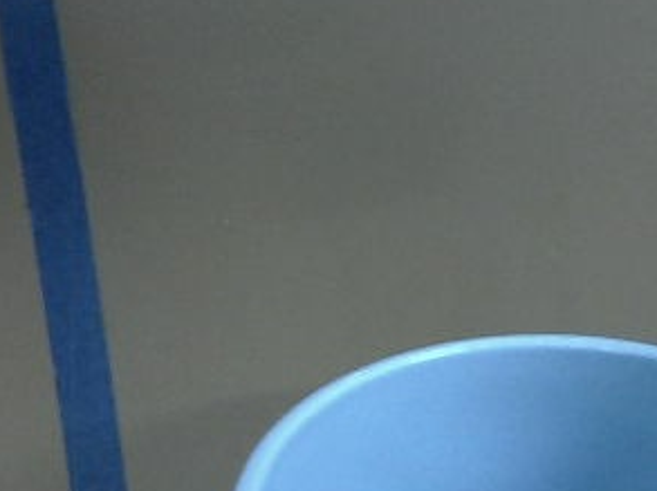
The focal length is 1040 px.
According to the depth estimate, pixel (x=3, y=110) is 19 cm from the camera.
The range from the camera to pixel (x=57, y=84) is 19 cm.
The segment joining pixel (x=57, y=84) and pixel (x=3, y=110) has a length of 1 cm.
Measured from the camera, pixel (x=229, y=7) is 19 cm away.
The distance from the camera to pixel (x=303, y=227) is 19 cm.
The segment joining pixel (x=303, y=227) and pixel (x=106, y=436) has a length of 5 cm.
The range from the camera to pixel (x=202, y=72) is 19 cm.
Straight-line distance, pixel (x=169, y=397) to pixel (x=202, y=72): 6 cm.
